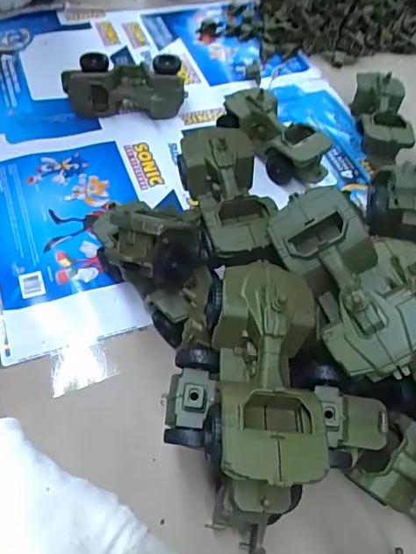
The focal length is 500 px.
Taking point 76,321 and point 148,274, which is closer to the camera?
point 148,274

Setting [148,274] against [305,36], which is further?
[305,36]

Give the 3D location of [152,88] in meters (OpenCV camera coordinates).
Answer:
(-0.086, -0.291, 0.754)

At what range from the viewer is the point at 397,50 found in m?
0.969

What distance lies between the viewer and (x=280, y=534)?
19.11 inches

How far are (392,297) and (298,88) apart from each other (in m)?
0.594

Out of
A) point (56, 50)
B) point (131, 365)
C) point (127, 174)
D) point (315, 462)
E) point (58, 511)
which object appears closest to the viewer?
point (58, 511)

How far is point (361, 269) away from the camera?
17.96 inches

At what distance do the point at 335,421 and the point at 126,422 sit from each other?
0.734 feet

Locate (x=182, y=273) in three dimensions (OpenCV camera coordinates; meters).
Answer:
(-0.026, -0.003, 0.521)

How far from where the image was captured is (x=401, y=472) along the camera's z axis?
44.9cm

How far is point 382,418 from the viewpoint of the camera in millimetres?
434

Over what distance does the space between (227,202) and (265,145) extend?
26.0 cm

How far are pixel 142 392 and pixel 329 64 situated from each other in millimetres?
720

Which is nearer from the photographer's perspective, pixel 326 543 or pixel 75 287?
pixel 326 543

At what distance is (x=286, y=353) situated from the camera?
435mm

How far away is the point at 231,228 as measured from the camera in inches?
19.65

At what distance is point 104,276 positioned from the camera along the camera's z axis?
617 mm

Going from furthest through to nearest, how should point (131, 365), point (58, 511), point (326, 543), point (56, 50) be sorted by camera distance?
point (56, 50), point (131, 365), point (326, 543), point (58, 511)

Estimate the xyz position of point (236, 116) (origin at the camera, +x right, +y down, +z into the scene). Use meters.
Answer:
(0.042, -0.240, 0.734)

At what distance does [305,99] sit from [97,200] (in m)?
0.424

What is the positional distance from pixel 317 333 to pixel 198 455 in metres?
0.173

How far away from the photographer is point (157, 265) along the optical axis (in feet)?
1.688
